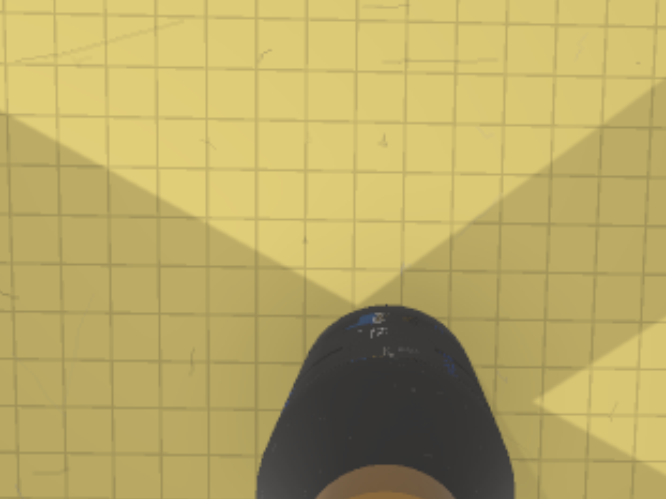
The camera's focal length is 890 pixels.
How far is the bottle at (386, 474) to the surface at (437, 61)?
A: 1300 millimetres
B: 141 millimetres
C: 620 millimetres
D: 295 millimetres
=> B
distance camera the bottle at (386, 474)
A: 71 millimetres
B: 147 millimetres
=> B
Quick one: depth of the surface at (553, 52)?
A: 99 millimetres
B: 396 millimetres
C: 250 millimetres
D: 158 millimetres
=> C
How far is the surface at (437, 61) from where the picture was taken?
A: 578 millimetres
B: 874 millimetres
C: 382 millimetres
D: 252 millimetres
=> D
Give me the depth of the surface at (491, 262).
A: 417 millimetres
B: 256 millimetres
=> B
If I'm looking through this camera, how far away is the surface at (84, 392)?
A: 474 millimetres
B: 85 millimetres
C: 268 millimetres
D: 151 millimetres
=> C
